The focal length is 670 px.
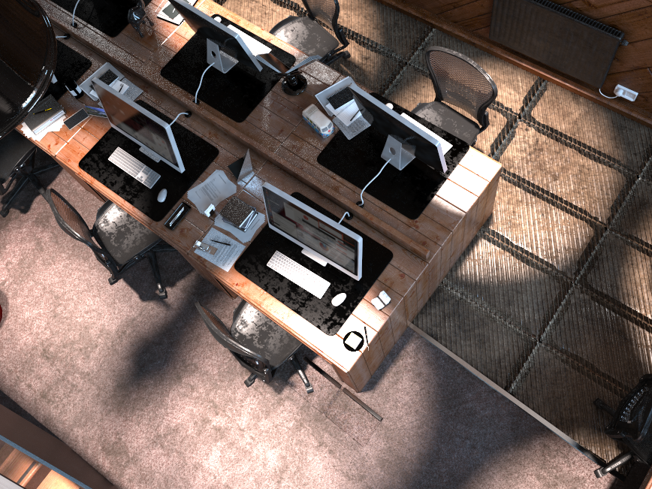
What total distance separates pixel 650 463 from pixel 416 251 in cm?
185

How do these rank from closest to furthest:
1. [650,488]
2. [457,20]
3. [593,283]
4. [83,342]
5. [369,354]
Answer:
[650,488] → [369,354] → [593,283] → [83,342] → [457,20]

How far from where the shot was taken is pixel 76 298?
533 cm

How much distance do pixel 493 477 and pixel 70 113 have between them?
404cm

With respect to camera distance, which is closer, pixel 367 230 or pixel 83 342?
pixel 367 230

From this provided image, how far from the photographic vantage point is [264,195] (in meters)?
4.09

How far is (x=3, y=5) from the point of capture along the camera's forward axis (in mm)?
1202

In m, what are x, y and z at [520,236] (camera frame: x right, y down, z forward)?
(1.47, -0.06, 5.02)

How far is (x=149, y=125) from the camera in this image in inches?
174

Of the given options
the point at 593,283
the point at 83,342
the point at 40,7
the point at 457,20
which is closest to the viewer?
the point at 40,7

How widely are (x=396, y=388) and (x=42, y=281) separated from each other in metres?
2.97

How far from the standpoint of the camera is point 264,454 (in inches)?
184

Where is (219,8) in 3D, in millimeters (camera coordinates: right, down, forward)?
(-842, -1870, 5317)

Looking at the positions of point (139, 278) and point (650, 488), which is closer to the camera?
point (650, 488)

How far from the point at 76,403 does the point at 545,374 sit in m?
3.43

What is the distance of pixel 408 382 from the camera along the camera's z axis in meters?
4.72

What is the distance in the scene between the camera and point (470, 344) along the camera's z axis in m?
4.76

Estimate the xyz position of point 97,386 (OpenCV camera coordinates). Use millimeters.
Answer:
(-1711, 1063, 5029)

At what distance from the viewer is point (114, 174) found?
15.9 ft

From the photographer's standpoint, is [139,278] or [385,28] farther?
[385,28]

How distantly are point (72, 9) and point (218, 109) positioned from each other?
5.55ft

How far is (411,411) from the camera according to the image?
4635mm

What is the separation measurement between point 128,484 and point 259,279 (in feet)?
5.84
